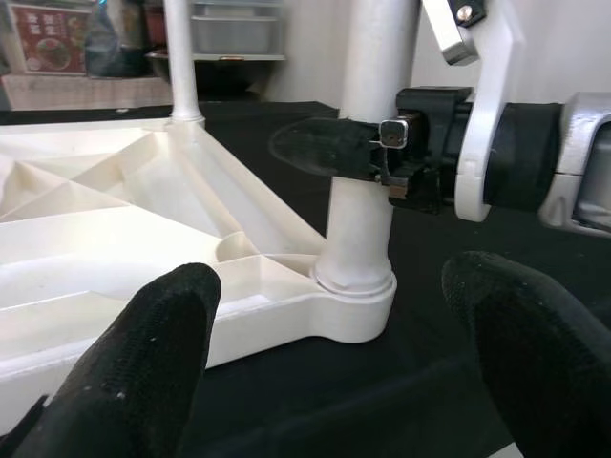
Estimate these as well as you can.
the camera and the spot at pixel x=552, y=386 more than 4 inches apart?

No

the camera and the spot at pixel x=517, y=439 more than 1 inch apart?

Yes

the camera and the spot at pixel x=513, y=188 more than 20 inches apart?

No

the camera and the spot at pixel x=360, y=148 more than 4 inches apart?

Yes

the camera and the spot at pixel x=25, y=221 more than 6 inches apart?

Yes

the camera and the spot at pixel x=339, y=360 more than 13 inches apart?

No

